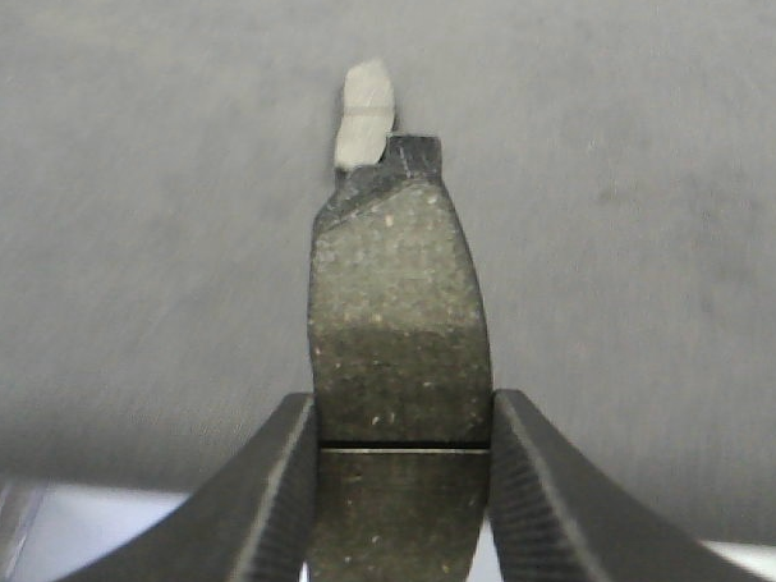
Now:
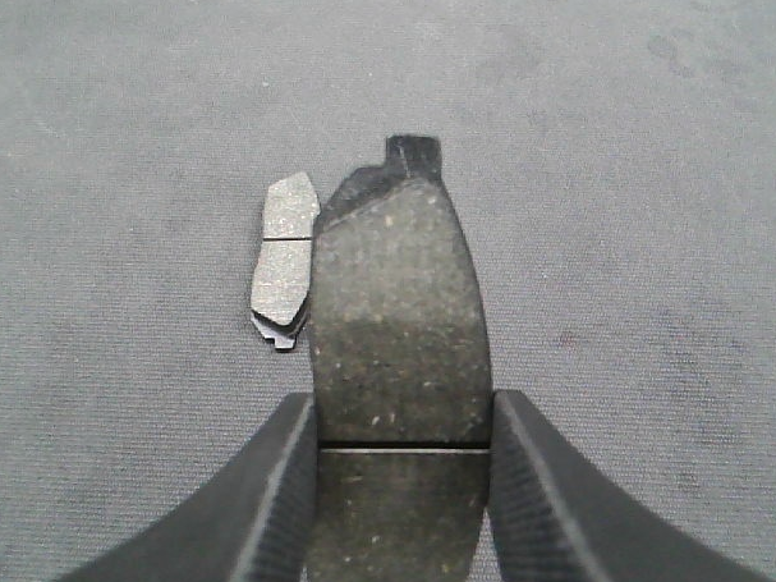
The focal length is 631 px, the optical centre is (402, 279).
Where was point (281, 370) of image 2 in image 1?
hidden
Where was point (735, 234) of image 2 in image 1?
[757, 121]
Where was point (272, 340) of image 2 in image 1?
hidden
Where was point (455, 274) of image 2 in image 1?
moved
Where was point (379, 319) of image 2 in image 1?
moved
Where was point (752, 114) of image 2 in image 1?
[775, 27]
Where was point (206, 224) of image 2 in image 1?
[292, 102]
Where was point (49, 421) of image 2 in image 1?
[169, 246]
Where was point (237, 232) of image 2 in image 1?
[319, 109]
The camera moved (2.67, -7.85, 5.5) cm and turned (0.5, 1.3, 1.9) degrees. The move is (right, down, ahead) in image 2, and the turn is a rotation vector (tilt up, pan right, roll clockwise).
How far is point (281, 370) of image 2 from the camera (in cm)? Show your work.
Same point in image 1: hidden, so can't triangulate
Depth by eye ≈ 31.5 cm
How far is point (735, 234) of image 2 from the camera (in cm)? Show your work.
Same point in image 1: (757, 121)
Lens distortion: small
Corrected for the turn = (757, 121) rotated by (-0.5, -1.3, -1.9) degrees = (732, 117)
Disparity in y = 117 - 234 = -117 px
Pixels from centre = 117 - 279 = -162 px
Depth = (focal length × move down - pixels from centre × move ahead) / disparity = (631 × (-7.85) - (-162) × 5.5) / (-117) = (-4953.35 - (-891)) / (-117) = -4062.35 / (-117) = 34.7 cm
